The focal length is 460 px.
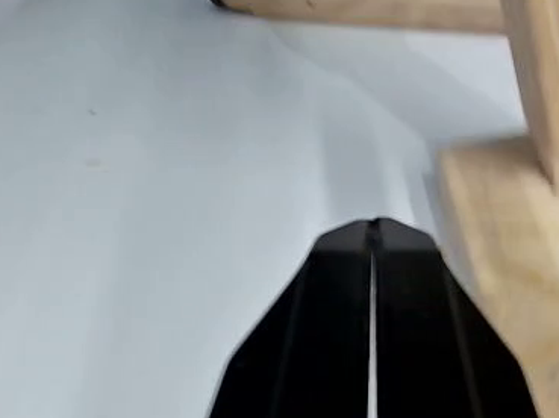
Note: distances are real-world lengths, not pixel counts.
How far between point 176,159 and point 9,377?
10.8 centimetres

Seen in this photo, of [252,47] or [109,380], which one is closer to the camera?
[109,380]

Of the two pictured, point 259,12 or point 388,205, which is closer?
point 388,205

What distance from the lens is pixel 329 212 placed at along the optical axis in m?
0.186

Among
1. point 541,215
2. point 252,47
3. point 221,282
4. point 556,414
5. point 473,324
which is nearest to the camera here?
point 473,324

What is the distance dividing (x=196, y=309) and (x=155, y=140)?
106 millimetres

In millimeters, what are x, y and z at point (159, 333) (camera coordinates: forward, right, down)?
(172, -41, 44)

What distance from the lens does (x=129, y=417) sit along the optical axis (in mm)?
155

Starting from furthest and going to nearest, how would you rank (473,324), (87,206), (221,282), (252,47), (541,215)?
1. (252,47)
2. (87,206)
3. (221,282)
4. (541,215)
5. (473,324)

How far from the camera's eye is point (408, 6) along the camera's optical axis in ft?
0.828

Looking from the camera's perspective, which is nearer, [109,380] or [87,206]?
[109,380]

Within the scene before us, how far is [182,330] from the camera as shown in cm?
17.0

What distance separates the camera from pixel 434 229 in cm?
16.6

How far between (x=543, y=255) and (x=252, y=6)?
23.8cm

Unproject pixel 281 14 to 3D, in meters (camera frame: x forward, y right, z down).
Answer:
(0.290, 0.002, -0.120)

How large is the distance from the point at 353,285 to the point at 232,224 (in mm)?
127

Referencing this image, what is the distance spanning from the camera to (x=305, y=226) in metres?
0.185

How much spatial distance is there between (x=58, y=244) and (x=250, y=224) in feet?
0.277

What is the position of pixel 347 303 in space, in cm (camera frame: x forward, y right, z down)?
(7.0, 1.0, 1.5)

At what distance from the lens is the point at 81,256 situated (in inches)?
8.16

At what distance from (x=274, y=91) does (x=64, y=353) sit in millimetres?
152

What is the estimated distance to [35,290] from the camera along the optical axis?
202mm

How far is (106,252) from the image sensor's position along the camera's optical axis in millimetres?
205
